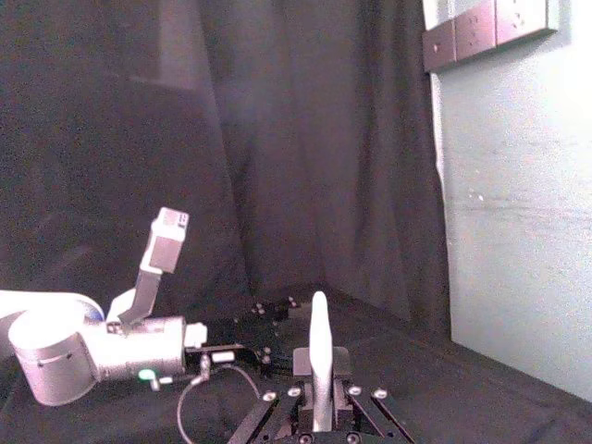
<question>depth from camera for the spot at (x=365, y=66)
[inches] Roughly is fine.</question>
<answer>Approx. 32 in.</answer>
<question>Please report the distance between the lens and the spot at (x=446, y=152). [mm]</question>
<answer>Approx. 856 mm.</answer>
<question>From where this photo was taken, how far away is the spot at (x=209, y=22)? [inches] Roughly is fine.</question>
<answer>Approx. 28 in.</answer>
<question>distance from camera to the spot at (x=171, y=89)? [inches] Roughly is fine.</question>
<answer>Approx. 29 in.</answer>
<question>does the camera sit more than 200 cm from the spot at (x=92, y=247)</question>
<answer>No.</answer>
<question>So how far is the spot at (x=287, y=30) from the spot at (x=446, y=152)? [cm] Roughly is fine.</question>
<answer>Approx. 45 cm.</answer>
